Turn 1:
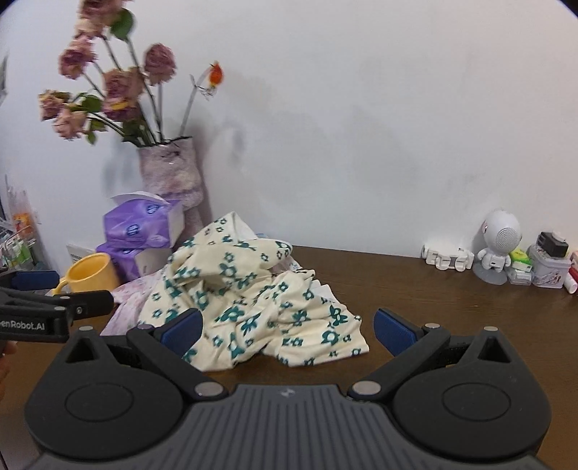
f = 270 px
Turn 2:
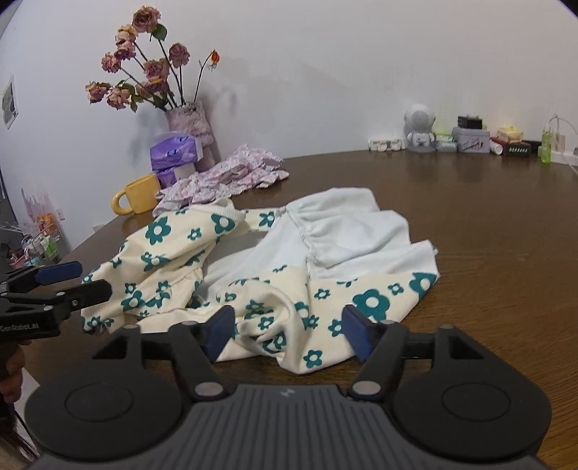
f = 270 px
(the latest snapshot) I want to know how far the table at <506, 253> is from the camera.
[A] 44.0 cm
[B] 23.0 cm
B
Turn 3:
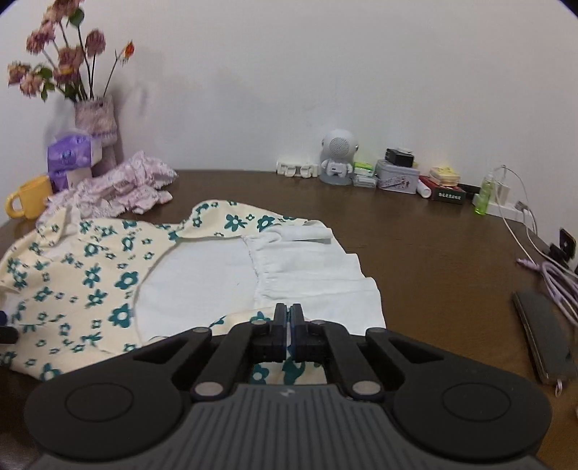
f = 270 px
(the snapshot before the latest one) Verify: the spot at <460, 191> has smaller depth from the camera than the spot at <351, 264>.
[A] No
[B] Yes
A
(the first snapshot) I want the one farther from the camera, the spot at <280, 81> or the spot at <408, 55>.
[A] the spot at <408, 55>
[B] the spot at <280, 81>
B
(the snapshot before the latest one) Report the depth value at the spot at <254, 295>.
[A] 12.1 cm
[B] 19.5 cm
B
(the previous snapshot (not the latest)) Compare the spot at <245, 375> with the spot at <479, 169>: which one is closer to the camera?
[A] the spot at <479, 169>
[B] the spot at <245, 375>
B
